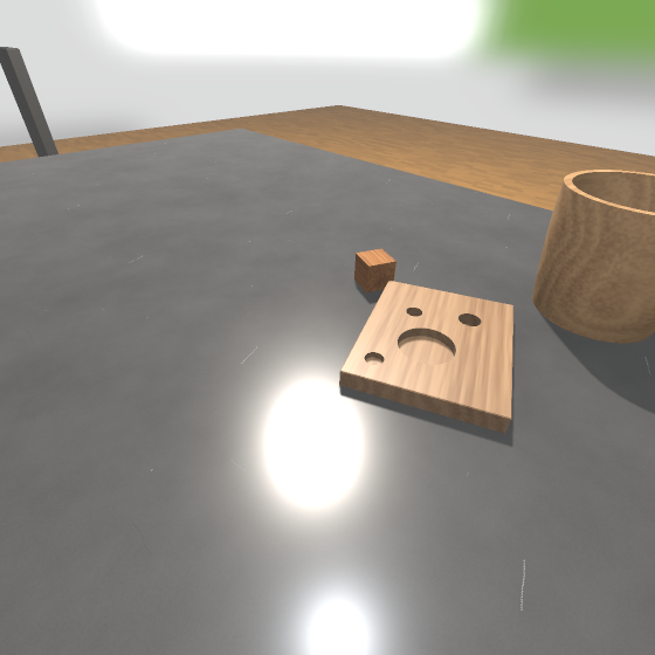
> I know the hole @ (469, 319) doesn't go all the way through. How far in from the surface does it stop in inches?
0.3 inches
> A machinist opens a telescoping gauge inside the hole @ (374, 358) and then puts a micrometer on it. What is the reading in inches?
0.4 inches
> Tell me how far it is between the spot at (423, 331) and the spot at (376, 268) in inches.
2.7 inches
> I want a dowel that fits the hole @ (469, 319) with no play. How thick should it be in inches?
0.6 inches
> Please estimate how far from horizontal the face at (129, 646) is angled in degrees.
0°
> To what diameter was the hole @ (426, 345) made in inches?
1.4 inches
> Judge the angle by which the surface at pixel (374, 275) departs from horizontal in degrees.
90°
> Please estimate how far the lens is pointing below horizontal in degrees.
37°
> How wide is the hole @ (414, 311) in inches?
0.4 inches
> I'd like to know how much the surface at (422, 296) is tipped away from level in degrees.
0°
